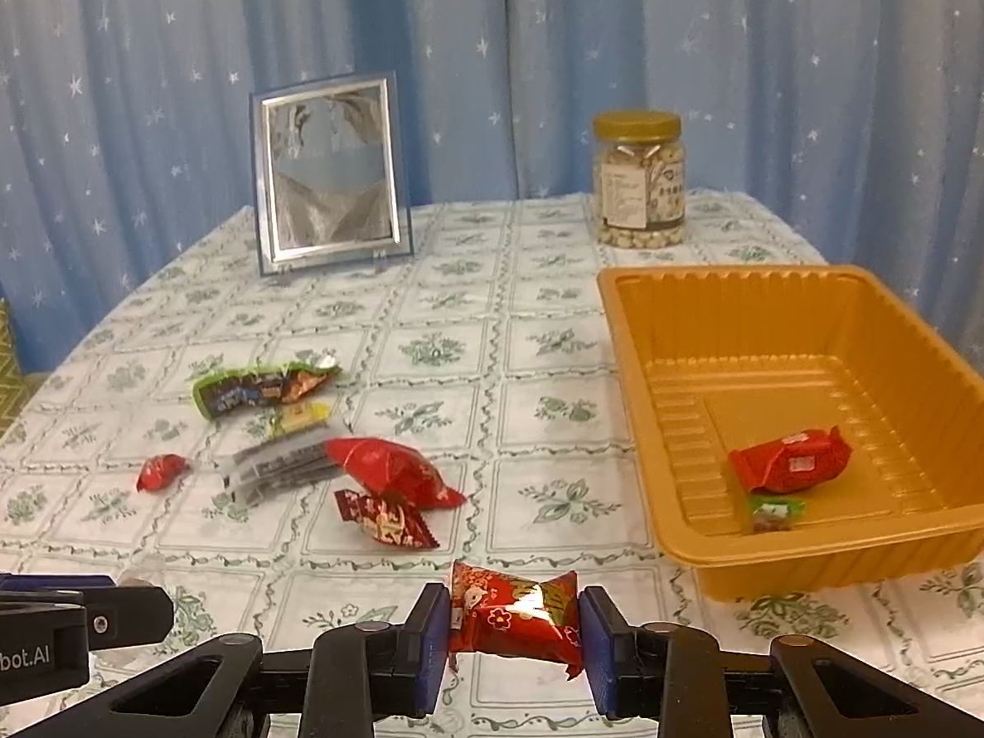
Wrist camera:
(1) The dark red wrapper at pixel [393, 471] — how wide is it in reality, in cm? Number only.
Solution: 2.9
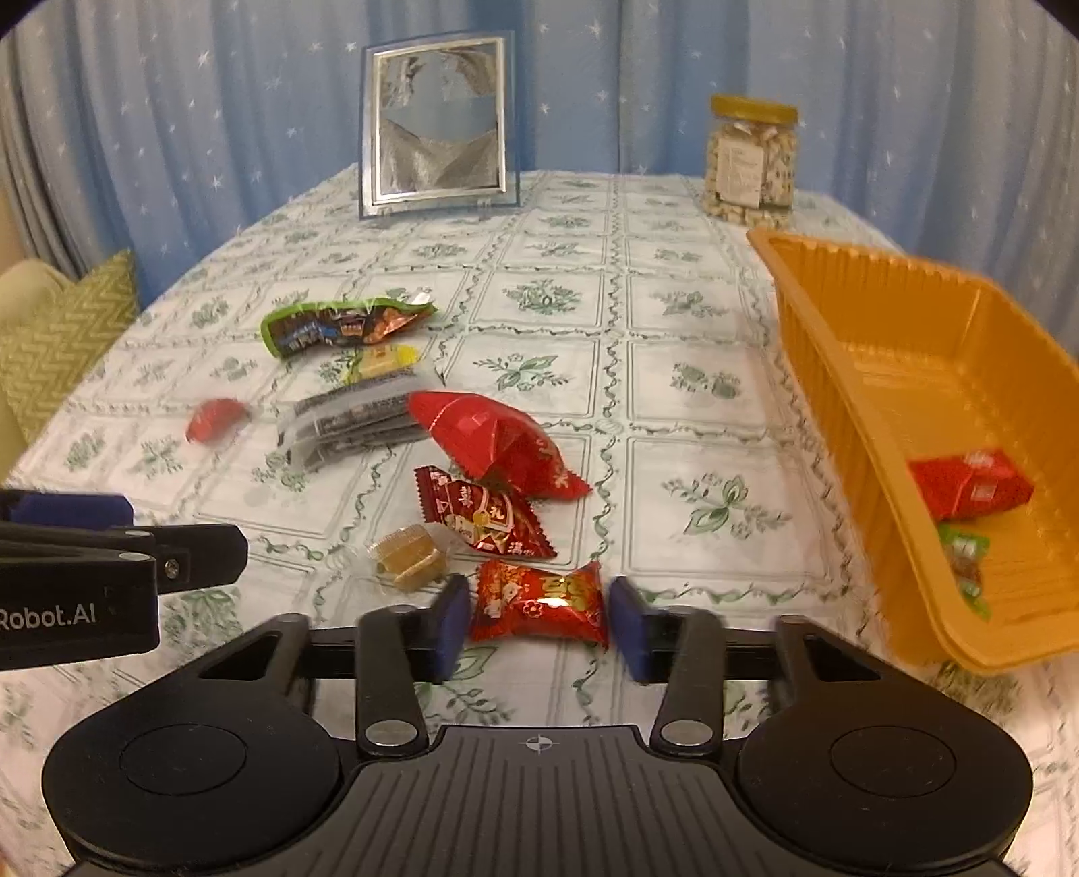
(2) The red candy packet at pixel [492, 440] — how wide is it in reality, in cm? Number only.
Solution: 2.9
